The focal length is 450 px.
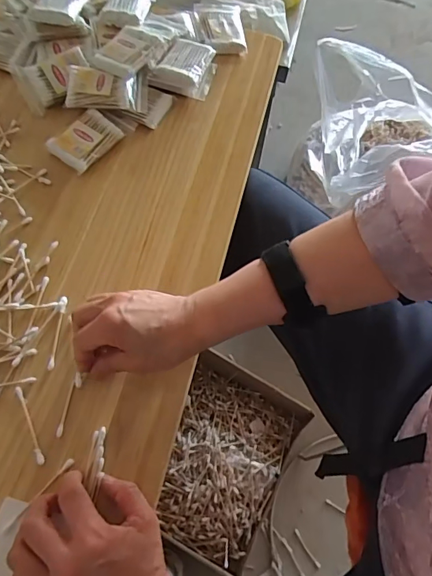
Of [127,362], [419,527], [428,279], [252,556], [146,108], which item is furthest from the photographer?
[252,556]

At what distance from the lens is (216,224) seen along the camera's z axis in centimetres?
50.1

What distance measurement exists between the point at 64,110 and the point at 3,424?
0.37 m

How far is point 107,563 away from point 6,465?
131 millimetres

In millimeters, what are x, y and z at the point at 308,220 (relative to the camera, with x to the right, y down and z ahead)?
(108, -78, 527)

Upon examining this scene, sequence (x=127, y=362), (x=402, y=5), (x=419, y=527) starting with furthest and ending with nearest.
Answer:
(x=402, y=5) → (x=127, y=362) → (x=419, y=527)

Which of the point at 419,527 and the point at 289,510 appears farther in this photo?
the point at 289,510

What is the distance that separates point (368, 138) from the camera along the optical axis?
992 millimetres

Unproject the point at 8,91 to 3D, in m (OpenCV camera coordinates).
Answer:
(-0.256, -0.242, 0.558)

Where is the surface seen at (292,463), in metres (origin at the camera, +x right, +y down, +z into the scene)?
(0.147, 0.337, 0.868)

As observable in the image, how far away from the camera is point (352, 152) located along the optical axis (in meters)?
0.79

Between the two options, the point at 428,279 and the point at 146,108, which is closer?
the point at 428,279

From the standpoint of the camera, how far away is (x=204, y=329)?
1.219 feet

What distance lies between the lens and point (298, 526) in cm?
83.0

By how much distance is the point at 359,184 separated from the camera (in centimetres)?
72.7

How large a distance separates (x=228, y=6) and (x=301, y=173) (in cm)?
39.4

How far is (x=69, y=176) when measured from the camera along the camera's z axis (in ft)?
1.70

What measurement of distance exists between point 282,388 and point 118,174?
0.52 meters

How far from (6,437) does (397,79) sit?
1002 mm

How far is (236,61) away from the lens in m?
0.63

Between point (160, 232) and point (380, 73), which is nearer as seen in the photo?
point (160, 232)

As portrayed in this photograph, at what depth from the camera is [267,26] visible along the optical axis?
2.284ft

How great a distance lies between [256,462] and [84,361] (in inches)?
20.67
